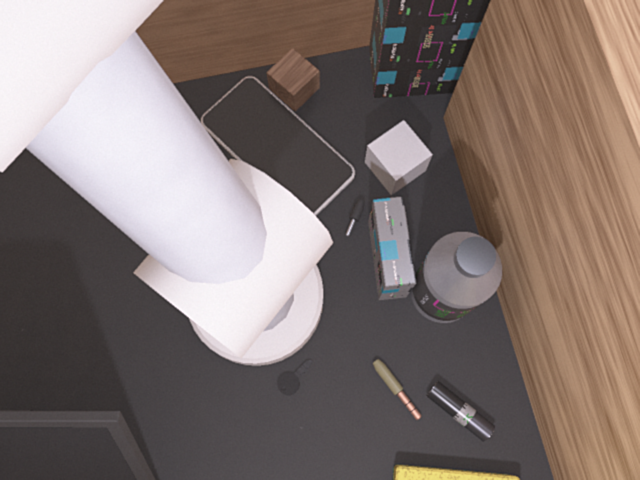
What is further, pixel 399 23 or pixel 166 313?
pixel 166 313

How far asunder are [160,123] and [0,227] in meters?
0.44

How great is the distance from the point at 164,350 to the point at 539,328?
343 millimetres

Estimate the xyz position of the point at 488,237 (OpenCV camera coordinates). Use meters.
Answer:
(0.161, -0.002, 0.653)

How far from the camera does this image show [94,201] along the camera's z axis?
355mm

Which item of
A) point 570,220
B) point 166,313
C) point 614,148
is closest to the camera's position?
point 614,148

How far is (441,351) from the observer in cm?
65.3

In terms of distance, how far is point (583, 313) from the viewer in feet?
1.56

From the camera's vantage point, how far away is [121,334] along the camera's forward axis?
65.8 cm

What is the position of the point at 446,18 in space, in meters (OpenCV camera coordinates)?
(0.107, -0.188, 0.581)

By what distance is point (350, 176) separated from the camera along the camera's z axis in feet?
2.26

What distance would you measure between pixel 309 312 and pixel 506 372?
19.6cm

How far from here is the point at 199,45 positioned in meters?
1.17

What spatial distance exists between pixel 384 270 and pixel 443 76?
0.713 ft

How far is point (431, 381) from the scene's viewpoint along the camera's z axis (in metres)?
0.65

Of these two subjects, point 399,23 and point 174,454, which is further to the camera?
point 174,454

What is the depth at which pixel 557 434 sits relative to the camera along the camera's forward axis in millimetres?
587
